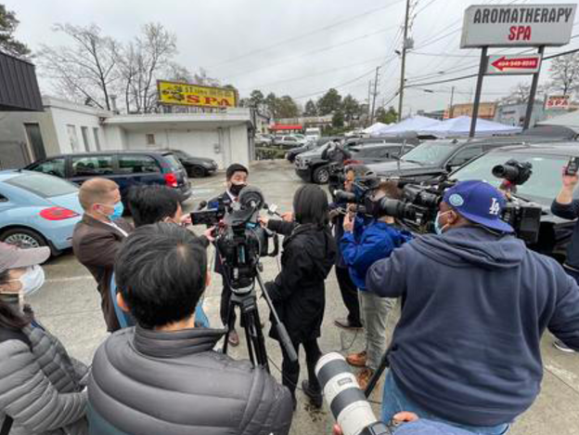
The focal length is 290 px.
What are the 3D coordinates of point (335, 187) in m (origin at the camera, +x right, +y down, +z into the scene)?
(0.55, -0.36, 3.46)

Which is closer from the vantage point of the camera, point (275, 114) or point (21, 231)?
point (21, 231)

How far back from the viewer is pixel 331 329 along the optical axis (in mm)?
3082

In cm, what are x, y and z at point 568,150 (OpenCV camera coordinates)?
(341, -82, 348)

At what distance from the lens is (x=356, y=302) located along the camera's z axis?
303 cm

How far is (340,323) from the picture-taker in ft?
10.2

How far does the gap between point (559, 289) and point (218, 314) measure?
3082 mm

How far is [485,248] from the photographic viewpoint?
1006mm

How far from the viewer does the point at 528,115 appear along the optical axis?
10519mm

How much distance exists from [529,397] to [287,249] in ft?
4.37

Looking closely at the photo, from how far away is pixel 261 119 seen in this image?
61342 millimetres

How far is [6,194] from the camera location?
433cm

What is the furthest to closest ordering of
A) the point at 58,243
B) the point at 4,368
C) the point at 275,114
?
1. the point at 275,114
2. the point at 58,243
3. the point at 4,368

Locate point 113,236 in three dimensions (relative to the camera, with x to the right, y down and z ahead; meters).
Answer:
(-1.14, 0.12, 1.90)

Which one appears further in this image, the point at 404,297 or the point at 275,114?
the point at 275,114

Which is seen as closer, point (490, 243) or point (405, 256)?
point (490, 243)

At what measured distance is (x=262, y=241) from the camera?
1.77 m

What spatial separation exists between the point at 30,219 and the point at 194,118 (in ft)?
41.4

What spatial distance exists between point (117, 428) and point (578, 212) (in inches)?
123

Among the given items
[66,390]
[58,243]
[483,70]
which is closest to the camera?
[66,390]

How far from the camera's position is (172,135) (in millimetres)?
17033

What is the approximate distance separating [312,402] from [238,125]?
16.5m

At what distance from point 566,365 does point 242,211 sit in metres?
3.09
